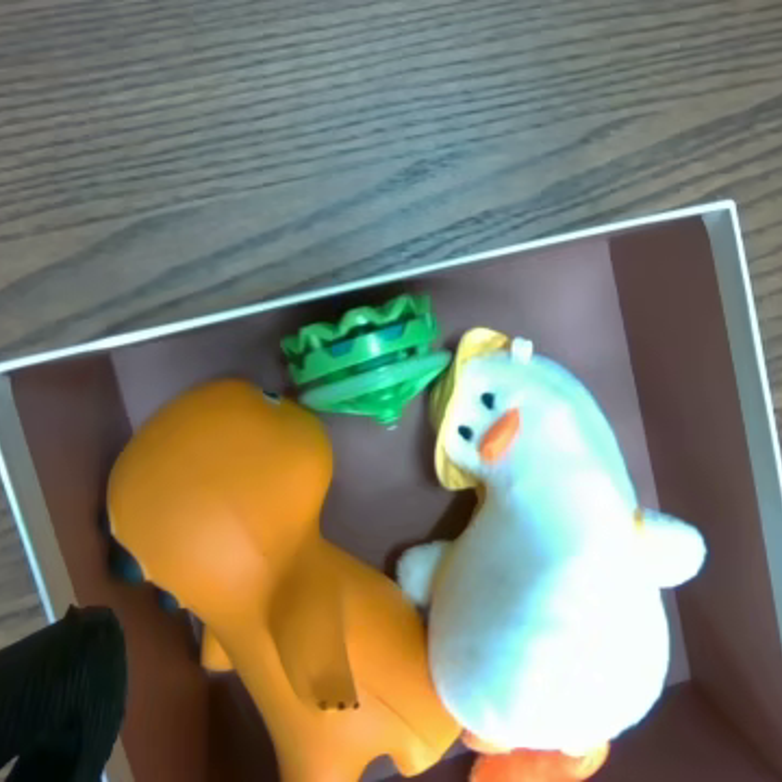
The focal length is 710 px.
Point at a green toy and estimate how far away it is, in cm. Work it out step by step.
Position in the image: (357, 363)
Edge pixels: (350, 311), (391, 424)
Size in the image = sqrt((391 - 350)^2 + (424 - 311)^2) = 120 px
Physical size: about 3.9 cm
Depth = focal length * physical size / size in the image = 710 * 3.9 / 120 = 23.1 cm
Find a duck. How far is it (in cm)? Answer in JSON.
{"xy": [550, 568], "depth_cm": 20.5}
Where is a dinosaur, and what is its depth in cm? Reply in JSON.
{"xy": [246, 568], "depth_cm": 20.1}
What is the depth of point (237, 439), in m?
0.203
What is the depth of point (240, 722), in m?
0.265
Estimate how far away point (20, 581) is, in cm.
25.0
